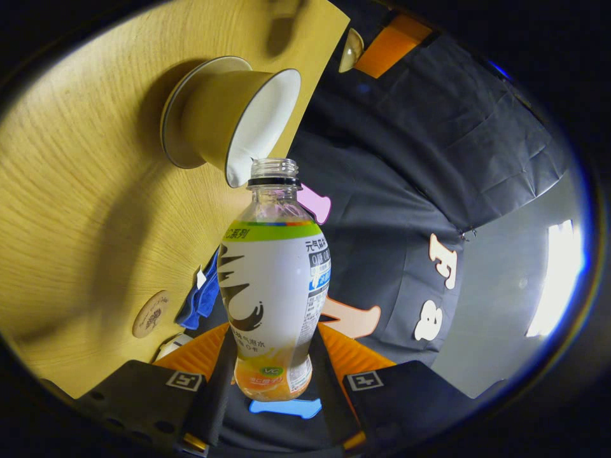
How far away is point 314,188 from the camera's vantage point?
835 mm

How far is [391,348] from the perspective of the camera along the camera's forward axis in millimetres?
620

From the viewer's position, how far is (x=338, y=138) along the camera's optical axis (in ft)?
2.686

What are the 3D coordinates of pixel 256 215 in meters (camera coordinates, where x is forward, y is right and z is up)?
(0.091, -0.022, 0.007)

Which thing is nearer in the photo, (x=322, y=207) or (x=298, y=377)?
(x=298, y=377)

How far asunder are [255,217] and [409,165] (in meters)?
0.953

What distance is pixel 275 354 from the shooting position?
8.8 cm

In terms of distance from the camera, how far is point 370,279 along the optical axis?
71.2 cm

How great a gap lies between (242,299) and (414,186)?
104.0 centimetres

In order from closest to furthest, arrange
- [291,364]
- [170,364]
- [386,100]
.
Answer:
[170,364] < [291,364] < [386,100]

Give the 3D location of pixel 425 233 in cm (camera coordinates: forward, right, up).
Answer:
(91.6, 62.2, -1.9)

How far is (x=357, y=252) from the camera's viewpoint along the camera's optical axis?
0.756 metres

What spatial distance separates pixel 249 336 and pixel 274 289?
0.037m

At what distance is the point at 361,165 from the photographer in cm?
85.5

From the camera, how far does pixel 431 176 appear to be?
0.842 m

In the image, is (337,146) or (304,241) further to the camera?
(337,146)

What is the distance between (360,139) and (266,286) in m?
0.883

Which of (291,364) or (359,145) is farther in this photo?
(359,145)

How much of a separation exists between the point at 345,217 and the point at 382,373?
789mm

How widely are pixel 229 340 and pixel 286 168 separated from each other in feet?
0.373

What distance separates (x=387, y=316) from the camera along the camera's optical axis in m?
0.669

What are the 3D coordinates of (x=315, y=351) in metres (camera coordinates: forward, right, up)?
(0.095, 0.008, -0.078)

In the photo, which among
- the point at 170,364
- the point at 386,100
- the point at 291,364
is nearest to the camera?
the point at 170,364
